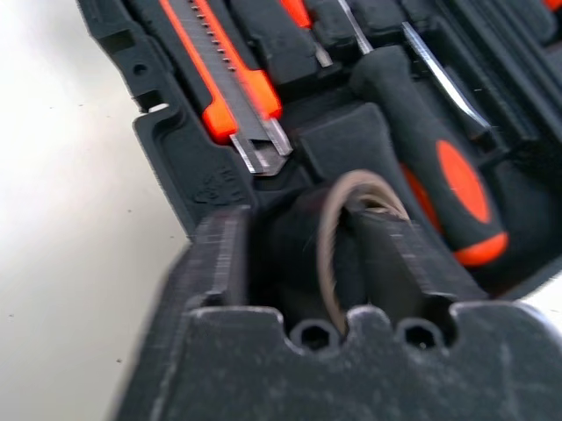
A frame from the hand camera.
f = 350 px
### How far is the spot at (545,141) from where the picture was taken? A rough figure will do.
Roughly 0.14 m.

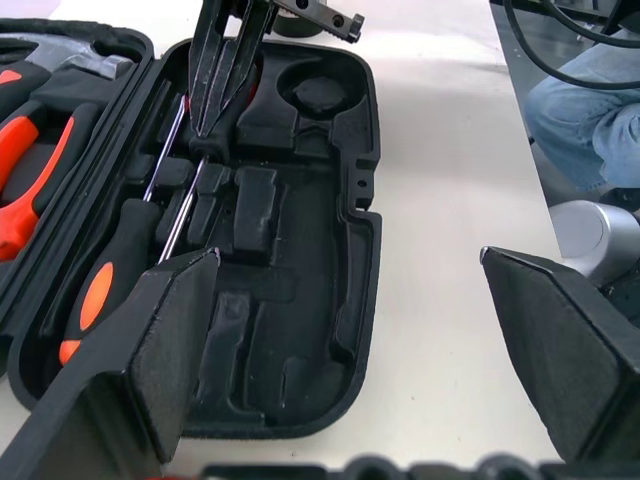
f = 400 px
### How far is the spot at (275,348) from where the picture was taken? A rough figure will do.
Roughly 0.17 m.

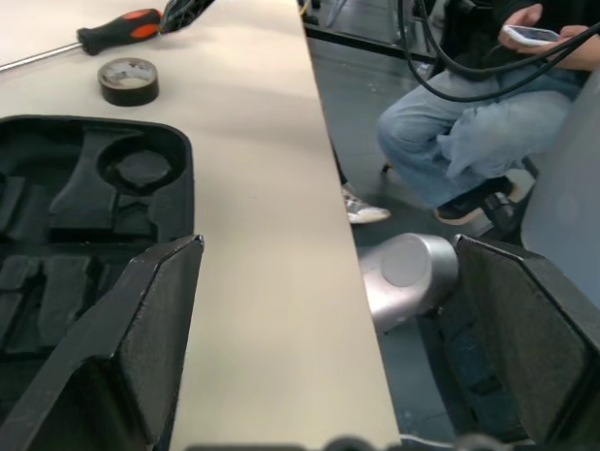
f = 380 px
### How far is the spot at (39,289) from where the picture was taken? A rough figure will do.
Roughly 0.19 m.

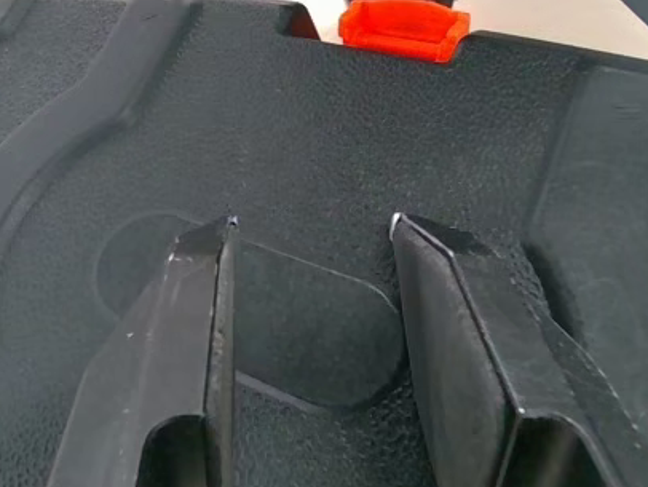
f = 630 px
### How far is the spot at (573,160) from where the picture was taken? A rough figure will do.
Roughly 0.12 m.

